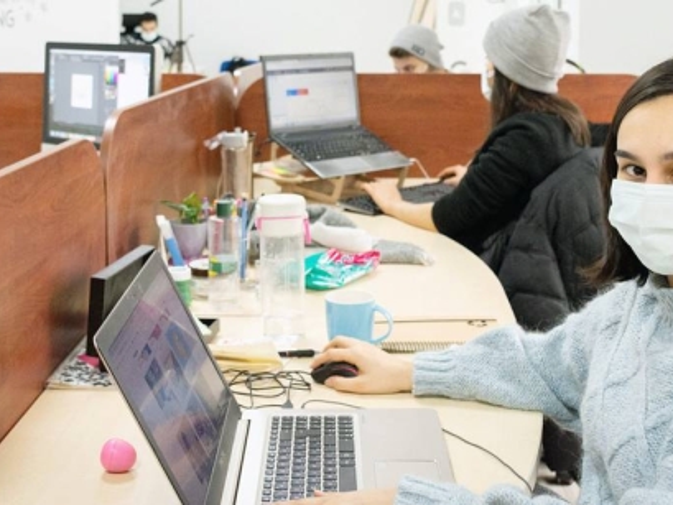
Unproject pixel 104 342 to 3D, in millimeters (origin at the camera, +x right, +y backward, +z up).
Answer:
(-225, -982, -88)

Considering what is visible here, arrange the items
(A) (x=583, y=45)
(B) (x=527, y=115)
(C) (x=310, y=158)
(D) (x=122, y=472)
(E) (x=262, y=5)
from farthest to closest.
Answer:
1. (E) (x=262, y=5)
2. (A) (x=583, y=45)
3. (C) (x=310, y=158)
4. (B) (x=527, y=115)
5. (D) (x=122, y=472)

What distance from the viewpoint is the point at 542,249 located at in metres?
2.27

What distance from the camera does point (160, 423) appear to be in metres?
1.06

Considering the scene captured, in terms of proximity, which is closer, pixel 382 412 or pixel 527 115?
pixel 382 412

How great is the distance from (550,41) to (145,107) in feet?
3.54

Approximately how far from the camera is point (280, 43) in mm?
6957

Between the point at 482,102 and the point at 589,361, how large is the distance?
83.2 inches

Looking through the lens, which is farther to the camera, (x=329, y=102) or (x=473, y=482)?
(x=329, y=102)

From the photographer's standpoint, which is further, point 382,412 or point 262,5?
point 262,5

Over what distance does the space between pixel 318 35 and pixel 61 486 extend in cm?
595

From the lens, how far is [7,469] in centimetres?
125

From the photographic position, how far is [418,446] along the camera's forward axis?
53.3 inches

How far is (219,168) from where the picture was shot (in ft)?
9.74

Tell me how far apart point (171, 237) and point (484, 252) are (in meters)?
0.87

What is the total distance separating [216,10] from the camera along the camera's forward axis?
692 centimetres

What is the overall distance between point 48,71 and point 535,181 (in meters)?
1.75

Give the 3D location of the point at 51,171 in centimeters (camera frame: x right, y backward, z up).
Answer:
(-43, -154, 12)

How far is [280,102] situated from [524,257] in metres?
1.22

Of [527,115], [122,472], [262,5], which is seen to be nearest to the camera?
[122,472]

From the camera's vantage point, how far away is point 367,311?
171 cm

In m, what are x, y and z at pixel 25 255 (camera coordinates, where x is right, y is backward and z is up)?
(-0.43, -1.41, 0.00)

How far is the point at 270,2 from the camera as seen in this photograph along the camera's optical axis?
272 inches
